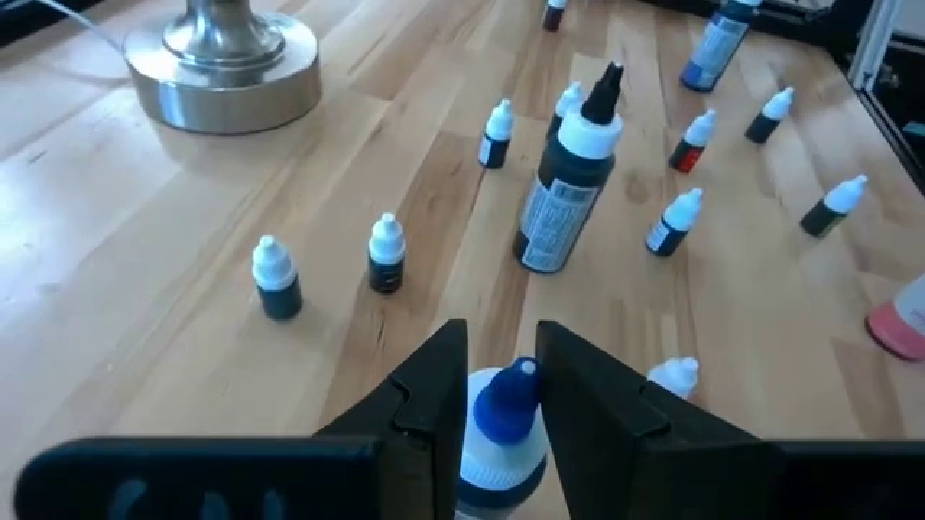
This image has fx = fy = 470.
If the camera faces along -z, as in OpenGL, which would have the larger z coordinate, the blue-capped bottle at (502,422) or the taller black bottle at (573,181)? Answer: the blue-capped bottle
If the rule is 'grab the taller black bottle at (573,181) unless it is farther from the camera than the blue-capped bottle at (502,422)', should the taller black bottle at (573,181) be grabbed? Answer: no
To place a caption next to the taller black bottle at (573,181) outside the gap between the taller black bottle at (573,181) and the gripper, should it sit to the left or right of the taller black bottle at (573,181)? Answer: right
Scanning upward from the bottom edge of the image, which of the blue-capped bottle at (502,422) or the taller black bottle at (573,181) do you hit last? Answer: the taller black bottle
